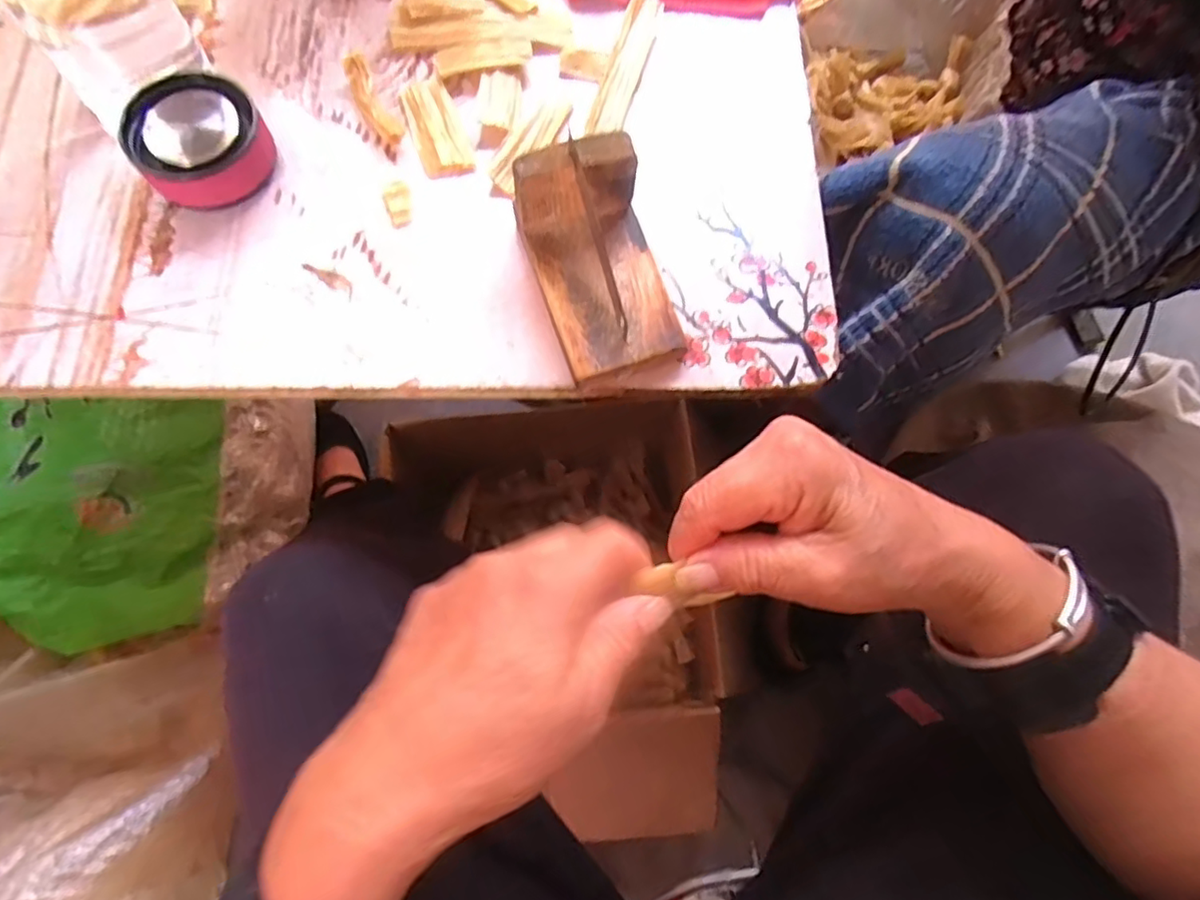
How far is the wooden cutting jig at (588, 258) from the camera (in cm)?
31.6
